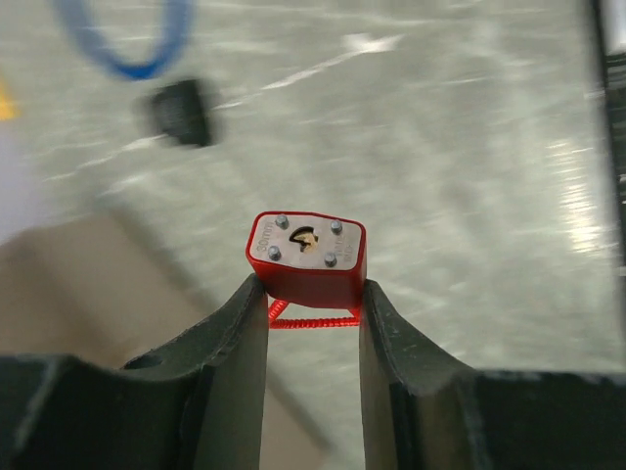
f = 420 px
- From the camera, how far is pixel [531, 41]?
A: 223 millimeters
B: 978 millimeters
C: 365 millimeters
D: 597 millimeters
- A
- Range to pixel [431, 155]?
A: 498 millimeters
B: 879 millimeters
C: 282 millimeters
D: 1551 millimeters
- C
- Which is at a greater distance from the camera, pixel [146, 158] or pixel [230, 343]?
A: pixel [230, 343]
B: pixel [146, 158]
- B
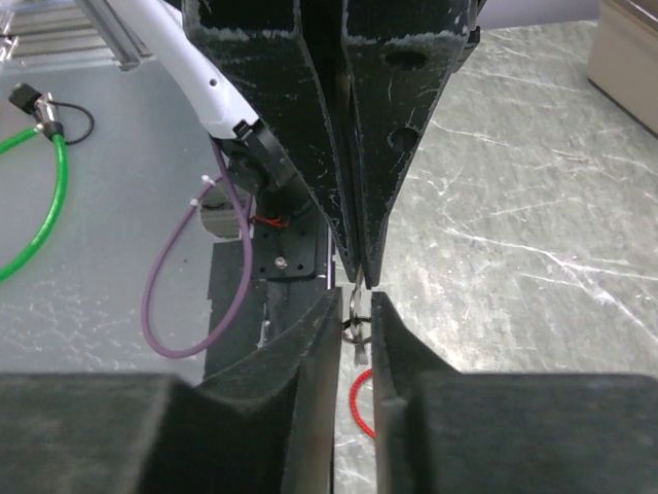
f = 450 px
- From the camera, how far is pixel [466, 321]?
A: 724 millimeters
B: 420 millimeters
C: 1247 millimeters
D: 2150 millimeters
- B
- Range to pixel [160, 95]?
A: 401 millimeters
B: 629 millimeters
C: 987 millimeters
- B
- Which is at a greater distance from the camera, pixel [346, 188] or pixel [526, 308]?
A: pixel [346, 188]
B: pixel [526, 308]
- B
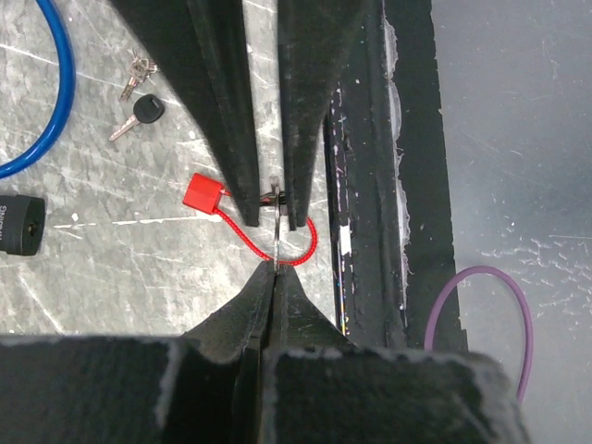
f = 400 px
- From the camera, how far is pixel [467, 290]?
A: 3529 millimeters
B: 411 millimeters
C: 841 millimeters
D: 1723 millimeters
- B
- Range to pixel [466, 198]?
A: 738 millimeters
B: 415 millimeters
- B
